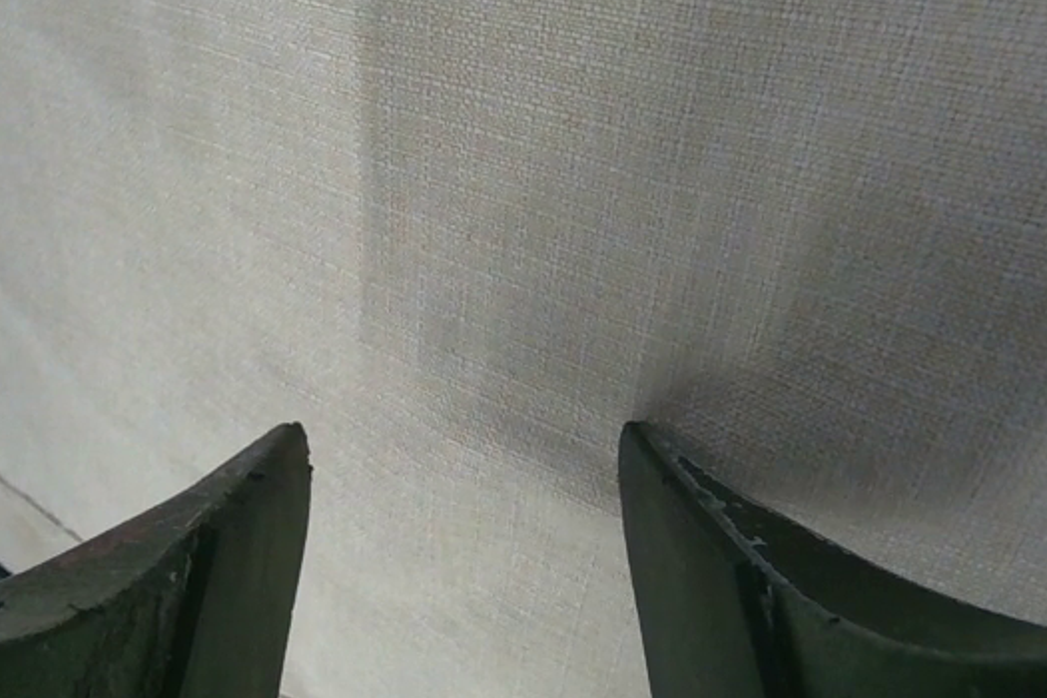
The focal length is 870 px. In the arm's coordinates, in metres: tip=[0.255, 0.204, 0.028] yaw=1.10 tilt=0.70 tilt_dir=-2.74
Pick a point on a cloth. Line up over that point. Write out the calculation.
Cloth: at (461, 150)
Going straight down, the gripper lands at: (515, 399)
Offset right in the image ≈ -0.011 m
Offset up in the image ≈ 0.046 m
Image right, in the arm's axes = (cos(yaw), sin(yaw)) = (cos(1.10), sin(1.10)) = (0.454, 0.891)
Image up, in the arm's axes = (-sin(yaw), cos(yaw)) = (-0.891, 0.454)
Move = offset right × image right + offset up × image up = -0.011 × (0.454, 0.891) + 0.046 × (-0.891, 0.454) = (-0.046, 0.011) m
Target = tip + move = (0.255, 0.204) + (-0.046, 0.011) = (0.209, 0.215) m
Distance to move = √((-0.046)² + 0.011²) = 0.047 m
Lined up already (within 0.02 m)? 0.047 ≥ 0.02, so no
